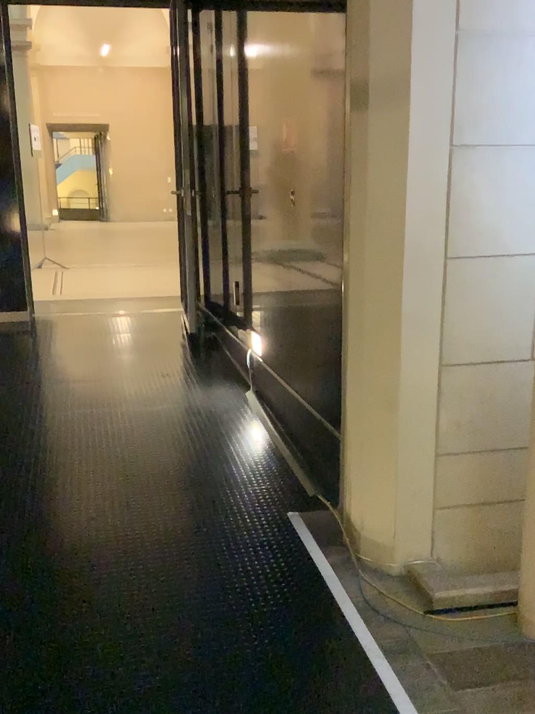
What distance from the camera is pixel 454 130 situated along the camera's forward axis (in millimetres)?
2984

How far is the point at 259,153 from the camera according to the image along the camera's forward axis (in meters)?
4.22

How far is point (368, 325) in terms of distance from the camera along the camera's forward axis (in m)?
3.14

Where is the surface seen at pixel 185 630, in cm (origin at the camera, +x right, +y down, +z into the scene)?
(-27, 90, 268)

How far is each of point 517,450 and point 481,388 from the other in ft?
1.05

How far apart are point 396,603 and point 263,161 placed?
2.28m

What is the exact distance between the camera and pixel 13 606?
9.21ft

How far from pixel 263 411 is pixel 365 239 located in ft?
5.88

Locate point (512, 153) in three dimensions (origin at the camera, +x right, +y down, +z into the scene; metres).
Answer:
(0.89, -0.74, 3.06)

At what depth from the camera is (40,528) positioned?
3.35 metres

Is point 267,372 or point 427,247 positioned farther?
point 267,372

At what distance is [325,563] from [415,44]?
6.18 ft

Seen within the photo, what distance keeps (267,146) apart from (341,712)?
281 centimetres

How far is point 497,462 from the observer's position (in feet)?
10.9

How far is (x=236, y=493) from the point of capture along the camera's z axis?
3684 millimetres

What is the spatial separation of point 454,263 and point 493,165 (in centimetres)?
37

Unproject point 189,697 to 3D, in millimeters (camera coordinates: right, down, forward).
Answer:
(-228, 989, 2367)

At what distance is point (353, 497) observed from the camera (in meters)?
3.39

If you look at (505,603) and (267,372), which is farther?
(267,372)

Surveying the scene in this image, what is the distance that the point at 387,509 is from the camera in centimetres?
324
